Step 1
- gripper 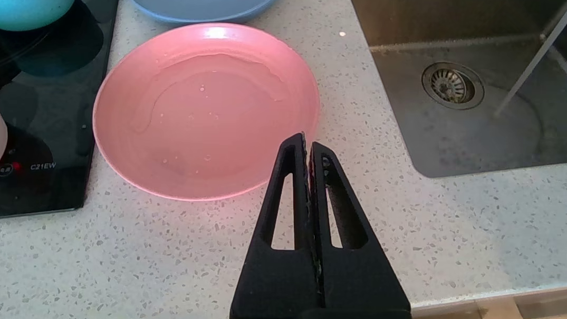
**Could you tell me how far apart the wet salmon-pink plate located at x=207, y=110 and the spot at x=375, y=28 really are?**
48.5 cm

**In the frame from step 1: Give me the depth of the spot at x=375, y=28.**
68.3 cm

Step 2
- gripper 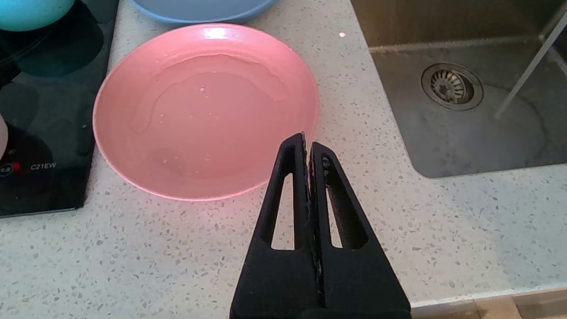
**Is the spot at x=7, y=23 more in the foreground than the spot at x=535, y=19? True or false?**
True

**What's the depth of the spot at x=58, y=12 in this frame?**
38.6 cm

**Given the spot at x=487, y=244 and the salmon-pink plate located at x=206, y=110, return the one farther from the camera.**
The salmon-pink plate located at x=206, y=110

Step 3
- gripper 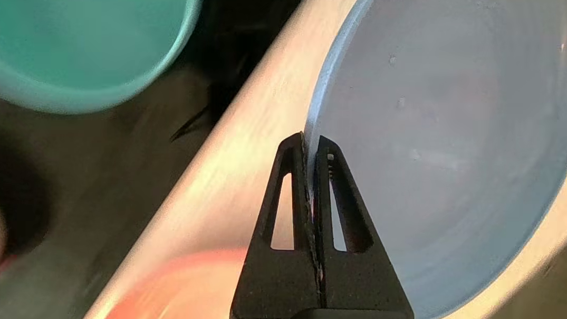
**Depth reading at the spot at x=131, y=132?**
21.9 cm

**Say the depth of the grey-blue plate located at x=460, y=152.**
18.9 cm

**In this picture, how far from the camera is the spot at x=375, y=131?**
16.0 cm

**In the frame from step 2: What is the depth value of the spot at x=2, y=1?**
34.8 cm

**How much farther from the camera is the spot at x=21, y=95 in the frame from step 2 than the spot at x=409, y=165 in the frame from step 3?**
15.4 cm

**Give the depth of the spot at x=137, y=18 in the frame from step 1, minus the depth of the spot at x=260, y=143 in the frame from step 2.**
9.1 cm

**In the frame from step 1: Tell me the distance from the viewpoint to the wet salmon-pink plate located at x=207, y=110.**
33.0 cm

